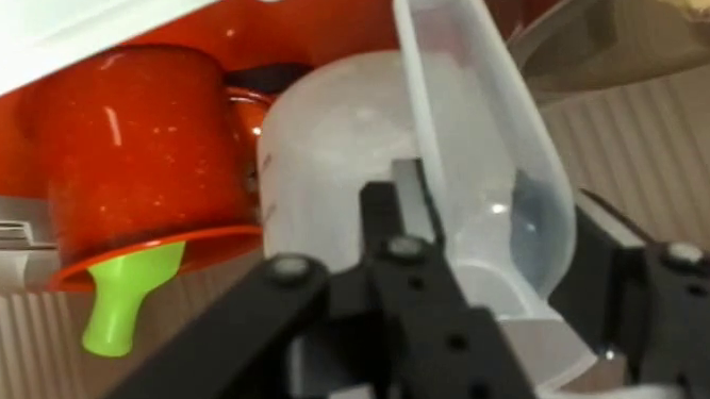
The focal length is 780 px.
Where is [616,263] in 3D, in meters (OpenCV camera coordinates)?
(0.044, 0.010, 0.133)

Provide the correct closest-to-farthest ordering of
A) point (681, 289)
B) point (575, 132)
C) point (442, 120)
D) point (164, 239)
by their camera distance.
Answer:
point (681, 289), point (442, 120), point (164, 239), point (575, 132)

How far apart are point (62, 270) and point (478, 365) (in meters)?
0.239

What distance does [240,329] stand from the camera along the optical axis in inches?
4.23

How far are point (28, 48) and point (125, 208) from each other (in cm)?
8.8

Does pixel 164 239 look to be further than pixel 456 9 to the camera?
Yes

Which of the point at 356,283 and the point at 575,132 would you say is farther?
the point at 575,132

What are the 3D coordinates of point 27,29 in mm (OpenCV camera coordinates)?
(-91, -47, 211)

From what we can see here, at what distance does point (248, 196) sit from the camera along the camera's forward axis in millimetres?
314

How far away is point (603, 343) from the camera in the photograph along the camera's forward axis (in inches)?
5.53

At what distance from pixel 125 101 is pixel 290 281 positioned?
0.669 ft

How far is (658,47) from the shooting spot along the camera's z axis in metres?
0.315

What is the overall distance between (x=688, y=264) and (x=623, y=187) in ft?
1.102

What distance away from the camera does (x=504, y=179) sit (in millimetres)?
166

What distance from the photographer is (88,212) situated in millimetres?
291

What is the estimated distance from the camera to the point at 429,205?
0.493 ft

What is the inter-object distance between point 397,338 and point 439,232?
0.043 m

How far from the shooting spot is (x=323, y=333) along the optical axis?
0.389 ft

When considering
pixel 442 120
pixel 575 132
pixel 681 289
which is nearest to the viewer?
pixel 681 289

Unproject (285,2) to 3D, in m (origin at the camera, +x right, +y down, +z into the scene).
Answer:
(-0.028, -0.079, 0.308)

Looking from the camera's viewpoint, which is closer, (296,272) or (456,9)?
(296,272)

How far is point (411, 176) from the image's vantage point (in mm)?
158

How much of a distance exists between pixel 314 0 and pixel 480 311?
222mm
